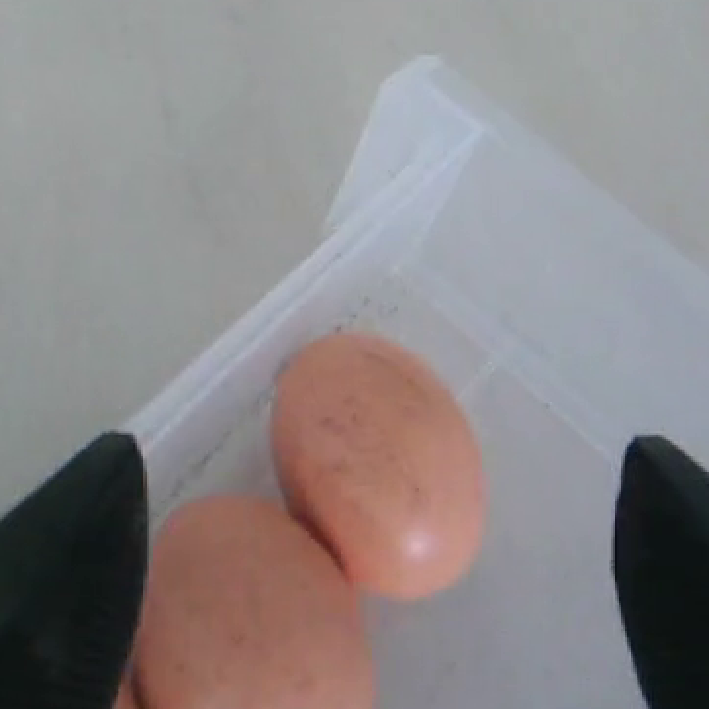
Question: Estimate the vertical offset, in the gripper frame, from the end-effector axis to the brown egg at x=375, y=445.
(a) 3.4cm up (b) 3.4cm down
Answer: b

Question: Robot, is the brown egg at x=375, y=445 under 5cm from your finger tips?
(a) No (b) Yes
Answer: a

